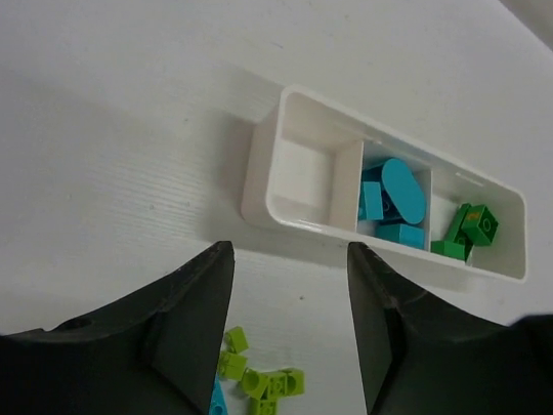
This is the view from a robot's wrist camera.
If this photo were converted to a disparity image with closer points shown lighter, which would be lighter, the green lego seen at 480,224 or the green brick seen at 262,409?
the green brick
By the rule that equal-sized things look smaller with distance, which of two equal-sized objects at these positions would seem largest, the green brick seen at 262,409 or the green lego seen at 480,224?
the green brick
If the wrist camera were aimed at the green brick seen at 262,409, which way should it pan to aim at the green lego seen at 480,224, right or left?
right
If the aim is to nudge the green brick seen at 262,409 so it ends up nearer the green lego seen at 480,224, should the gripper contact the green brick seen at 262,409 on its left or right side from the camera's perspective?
left
